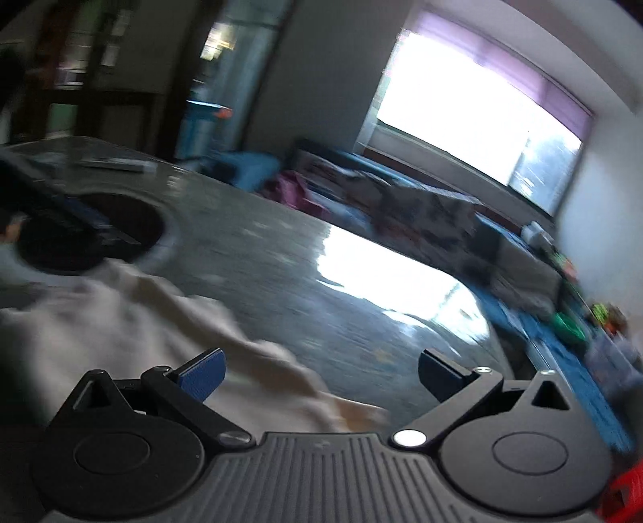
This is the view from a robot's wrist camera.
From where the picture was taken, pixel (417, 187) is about 1.8 metres away.
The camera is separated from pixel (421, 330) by 0.4 metres.
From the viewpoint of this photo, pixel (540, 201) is 2.4 metres away.
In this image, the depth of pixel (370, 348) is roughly 0.3 metres.
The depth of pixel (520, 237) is 2.1 metres.
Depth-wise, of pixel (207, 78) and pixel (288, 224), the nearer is pixel (288, 224).
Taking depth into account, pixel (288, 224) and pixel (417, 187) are 1.5 metres apart.
